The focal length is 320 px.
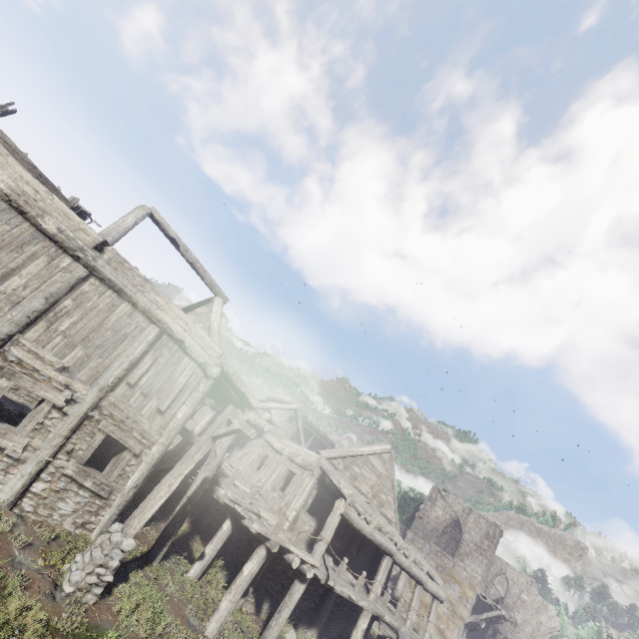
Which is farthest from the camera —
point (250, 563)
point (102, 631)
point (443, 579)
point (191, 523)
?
point (443, 579)

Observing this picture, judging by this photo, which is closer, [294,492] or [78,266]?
[78,266]

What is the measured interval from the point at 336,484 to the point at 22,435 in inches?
401

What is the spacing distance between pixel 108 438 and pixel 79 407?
3.87 metres

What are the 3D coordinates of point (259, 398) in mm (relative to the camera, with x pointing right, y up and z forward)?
(-5347, -7026, 28281)

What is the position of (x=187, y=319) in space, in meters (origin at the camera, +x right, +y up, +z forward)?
(-4.12, -0.02, 9.96)

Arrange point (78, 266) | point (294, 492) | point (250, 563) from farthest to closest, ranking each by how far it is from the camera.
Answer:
point (294, 492) > point (250, 563) > point (78, 266)

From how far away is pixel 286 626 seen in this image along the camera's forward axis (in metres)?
13.1

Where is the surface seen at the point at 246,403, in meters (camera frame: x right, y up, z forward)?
(-2.68, -3.08, 11.65)

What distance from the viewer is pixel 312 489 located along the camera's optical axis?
13781mm

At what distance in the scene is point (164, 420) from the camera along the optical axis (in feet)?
31.6

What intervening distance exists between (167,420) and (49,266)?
5.13 meters

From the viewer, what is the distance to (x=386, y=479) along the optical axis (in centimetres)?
1781

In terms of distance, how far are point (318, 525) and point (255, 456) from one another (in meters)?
4.79

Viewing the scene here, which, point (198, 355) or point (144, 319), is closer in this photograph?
point (144, 319)

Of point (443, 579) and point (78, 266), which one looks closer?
point (78, 266)

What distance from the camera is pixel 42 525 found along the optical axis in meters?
7.71

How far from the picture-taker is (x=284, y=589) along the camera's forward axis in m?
13.1

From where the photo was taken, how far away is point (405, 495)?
120ft

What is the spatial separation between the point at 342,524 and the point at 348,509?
14.1 feet

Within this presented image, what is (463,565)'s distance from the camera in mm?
25359

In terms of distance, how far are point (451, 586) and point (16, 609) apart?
29367 mm

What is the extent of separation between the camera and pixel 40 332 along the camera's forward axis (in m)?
7.58
